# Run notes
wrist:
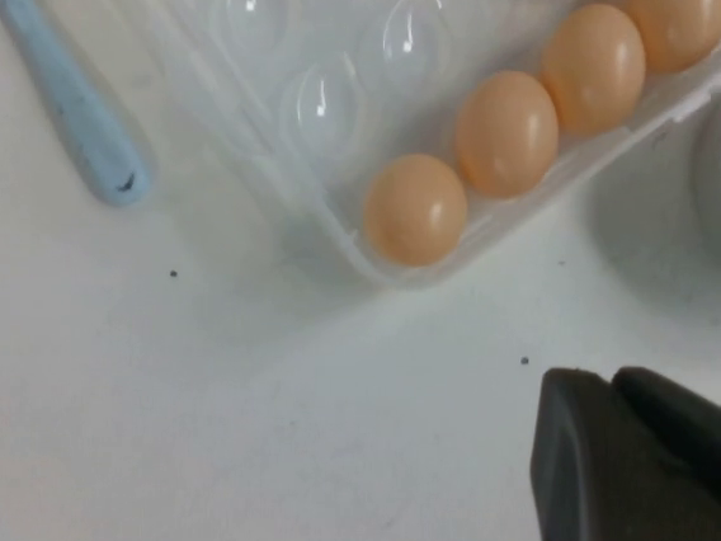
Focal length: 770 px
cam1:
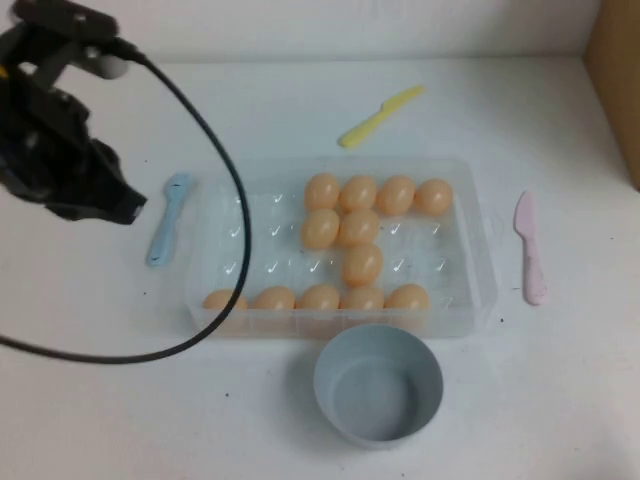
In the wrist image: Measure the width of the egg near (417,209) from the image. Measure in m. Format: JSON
{"estimate_m": 0.043}

